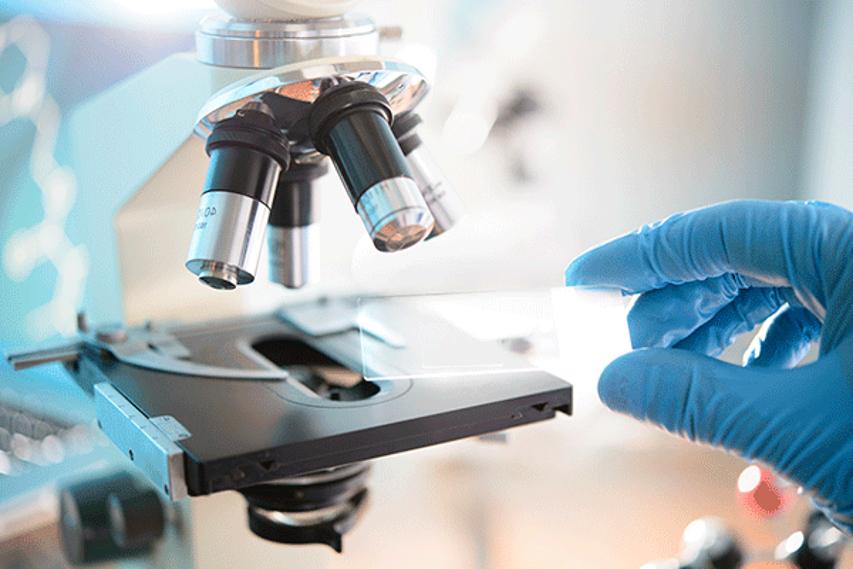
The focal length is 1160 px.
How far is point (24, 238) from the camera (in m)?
0.45
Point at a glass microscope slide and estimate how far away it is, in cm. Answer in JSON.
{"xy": [492, 333], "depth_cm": 32.7}
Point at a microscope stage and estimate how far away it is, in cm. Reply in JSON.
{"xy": [299, 394], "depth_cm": 31.3}
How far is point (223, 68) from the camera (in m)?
0.30
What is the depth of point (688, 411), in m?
0.29
